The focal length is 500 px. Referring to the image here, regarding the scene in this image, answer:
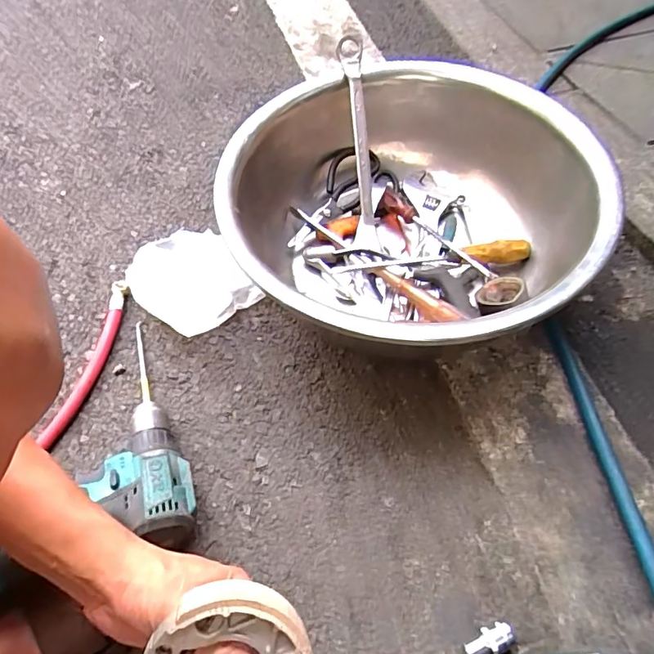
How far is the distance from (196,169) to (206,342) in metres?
0.313

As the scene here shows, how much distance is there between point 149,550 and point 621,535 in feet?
1.351

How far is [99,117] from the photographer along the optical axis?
2.738 ft

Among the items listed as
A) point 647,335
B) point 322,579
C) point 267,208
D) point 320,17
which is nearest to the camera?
point 322,579

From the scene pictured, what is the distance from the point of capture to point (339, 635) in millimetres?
428

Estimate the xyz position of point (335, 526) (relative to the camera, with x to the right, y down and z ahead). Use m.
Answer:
(0.008, 0.192, 0.477)

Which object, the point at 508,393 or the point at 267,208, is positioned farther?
the point at 267,208

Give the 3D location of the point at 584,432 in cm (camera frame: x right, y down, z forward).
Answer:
(26.6, 10.9, 51.4)

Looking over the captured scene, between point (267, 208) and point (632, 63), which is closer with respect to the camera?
point (267, 208)

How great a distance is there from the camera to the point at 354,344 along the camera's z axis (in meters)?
0.573

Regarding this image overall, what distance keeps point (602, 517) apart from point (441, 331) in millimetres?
244

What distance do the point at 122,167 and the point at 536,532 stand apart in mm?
743

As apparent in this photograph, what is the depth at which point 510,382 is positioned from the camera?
0.548 metres

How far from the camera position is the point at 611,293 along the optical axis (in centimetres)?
60.5

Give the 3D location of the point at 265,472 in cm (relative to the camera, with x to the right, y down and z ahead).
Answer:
(-6.3, 14.9, 50.7)

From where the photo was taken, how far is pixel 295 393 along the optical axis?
21.84 inches

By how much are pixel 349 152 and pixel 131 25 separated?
650mm

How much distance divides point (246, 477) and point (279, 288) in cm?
19.9

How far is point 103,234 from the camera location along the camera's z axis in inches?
27.32

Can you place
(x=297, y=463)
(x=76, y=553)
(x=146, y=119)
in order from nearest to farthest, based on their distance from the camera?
(x=76, y=553) < (x=297, y=463) < (x=146, y=119)

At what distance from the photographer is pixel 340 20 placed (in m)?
0.988

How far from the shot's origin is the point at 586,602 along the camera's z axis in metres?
0.431

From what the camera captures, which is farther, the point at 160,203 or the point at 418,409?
the point at 160,203
